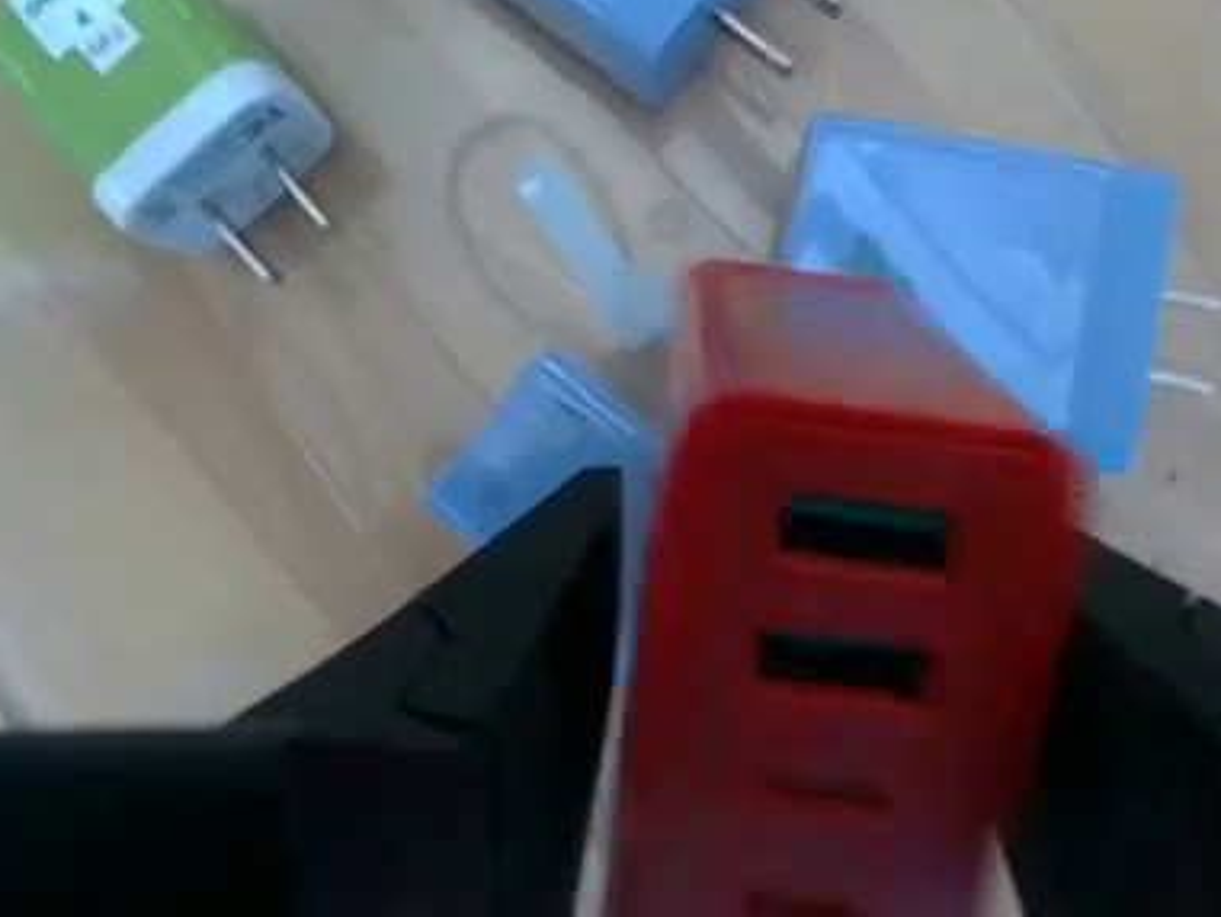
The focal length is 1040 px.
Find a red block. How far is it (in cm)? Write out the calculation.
Location: (870, 546)
Edges: (644, 585), (1063, 639)
Apparent size = √((1063 - 644)² + (639 - 585)²) = 422 px
Physical size ≈ 3.0 cm
Depth = focal length × physical size / apparent size = 1040 × 3.0 / 422 = 7.4 cm
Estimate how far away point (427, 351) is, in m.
0.183
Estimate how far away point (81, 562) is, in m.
0.181
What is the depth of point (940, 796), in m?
0.075
